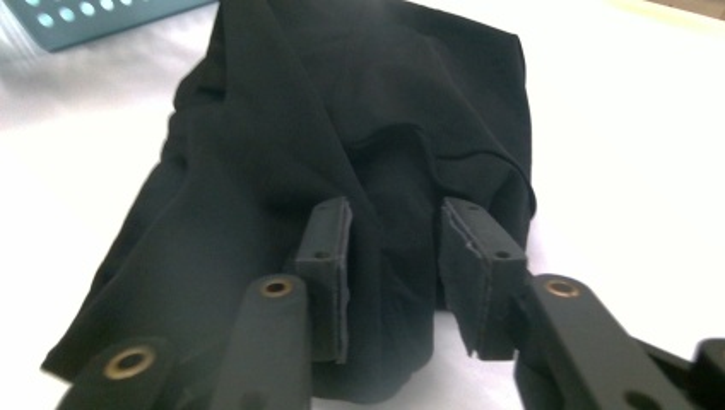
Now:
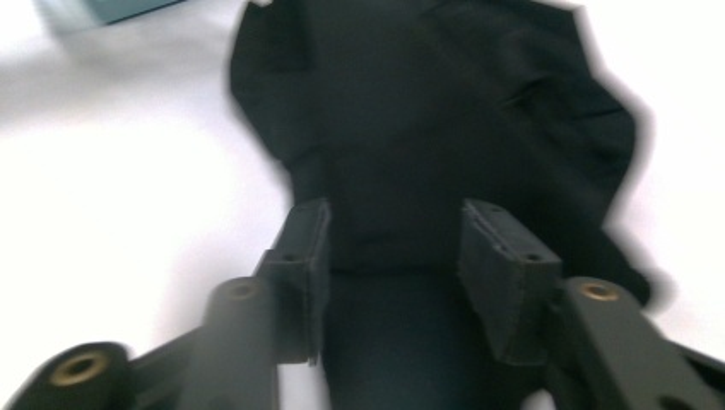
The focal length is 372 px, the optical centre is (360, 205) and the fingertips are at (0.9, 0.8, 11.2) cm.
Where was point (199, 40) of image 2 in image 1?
[151, 61]
